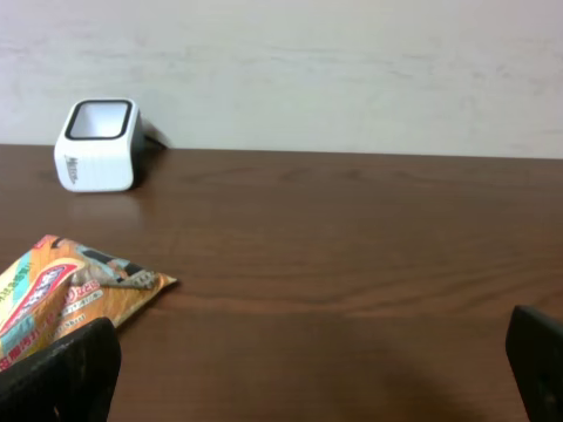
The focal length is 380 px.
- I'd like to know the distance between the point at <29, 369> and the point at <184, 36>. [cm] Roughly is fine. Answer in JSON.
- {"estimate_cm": 53}
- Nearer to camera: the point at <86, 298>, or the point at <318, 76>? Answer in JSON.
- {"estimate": "point at <86, 298>"}
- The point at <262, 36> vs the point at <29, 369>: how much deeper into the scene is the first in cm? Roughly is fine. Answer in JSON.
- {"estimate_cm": 44}
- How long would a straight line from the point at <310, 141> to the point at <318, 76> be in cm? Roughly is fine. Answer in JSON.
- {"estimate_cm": 10}
